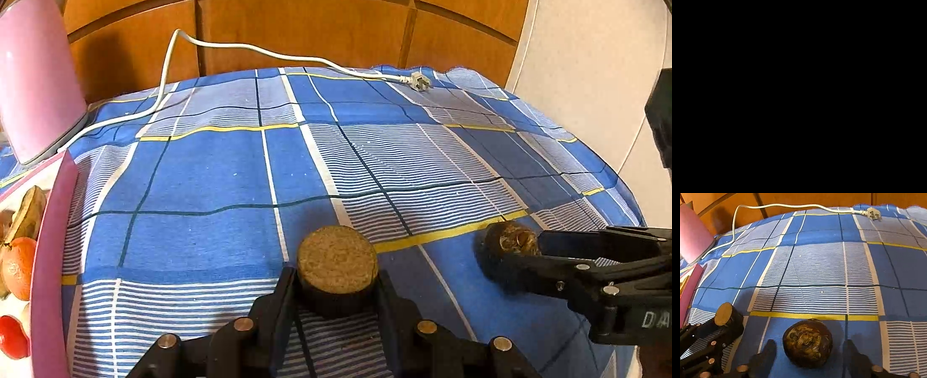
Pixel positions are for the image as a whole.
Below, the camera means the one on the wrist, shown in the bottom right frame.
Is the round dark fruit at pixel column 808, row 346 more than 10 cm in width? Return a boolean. False
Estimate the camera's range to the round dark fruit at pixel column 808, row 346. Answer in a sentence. Judging by eye, the round dark fruit at pixel column 808, row 346 is 11.0 cm from the camera.
